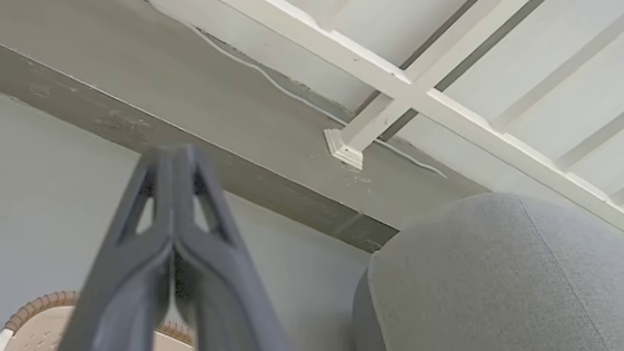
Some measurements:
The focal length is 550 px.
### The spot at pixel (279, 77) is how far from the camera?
about 109.6cm

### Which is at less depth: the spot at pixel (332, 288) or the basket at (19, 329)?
the basket at (19, 329)

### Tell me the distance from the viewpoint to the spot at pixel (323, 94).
about 116.7cm

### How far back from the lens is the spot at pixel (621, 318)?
about 60.4cm

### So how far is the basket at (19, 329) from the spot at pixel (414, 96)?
about 76.1cm

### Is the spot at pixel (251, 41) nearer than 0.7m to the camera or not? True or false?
false

